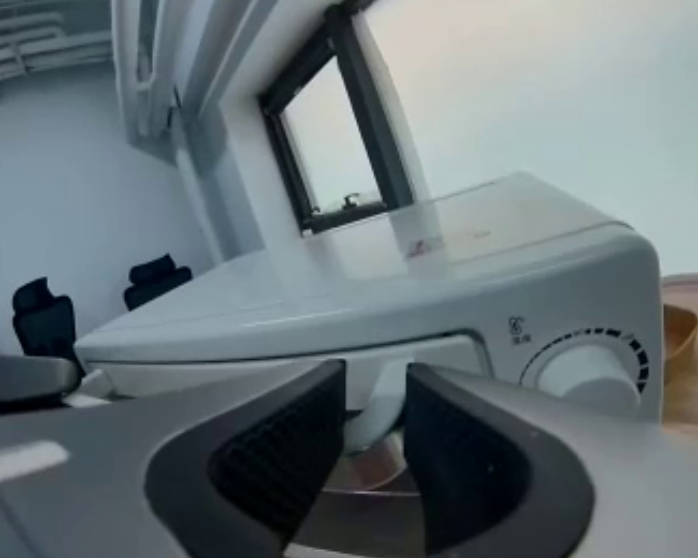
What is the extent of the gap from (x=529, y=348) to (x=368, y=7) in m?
1.346

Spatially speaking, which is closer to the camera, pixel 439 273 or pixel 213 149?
pixel 439 273

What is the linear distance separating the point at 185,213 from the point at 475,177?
7.421 feet

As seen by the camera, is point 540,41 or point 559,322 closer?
point 559,322

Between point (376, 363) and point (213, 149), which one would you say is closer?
point (376, 363)

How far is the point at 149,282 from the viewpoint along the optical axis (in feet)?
6.986

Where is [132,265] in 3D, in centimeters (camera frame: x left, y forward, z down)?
(164.5, 226.7, -4.3)

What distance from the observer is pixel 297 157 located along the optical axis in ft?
6.093

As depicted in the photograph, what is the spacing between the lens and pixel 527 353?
4.59 inches

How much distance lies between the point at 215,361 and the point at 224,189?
7.370ft

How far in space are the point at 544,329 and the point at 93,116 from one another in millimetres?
3070

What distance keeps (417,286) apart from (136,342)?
201 mm

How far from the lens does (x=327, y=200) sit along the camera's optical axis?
5.949ft

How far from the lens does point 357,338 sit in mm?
141

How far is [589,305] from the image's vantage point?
101mm

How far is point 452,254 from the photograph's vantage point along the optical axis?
15.1 cm

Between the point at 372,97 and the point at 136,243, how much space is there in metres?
2.131

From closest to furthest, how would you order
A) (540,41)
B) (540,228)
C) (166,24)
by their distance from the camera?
(540,228), (540,41), (166,24)

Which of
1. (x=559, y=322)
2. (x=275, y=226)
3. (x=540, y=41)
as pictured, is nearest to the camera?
(x=559, y=322)

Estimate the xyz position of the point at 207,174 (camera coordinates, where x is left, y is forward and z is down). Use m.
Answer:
(1.084, 2.261, -0.744)

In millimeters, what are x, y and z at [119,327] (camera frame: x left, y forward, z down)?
(199, 260, 49)

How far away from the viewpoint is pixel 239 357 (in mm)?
174

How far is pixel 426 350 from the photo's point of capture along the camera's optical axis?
12.9 cm
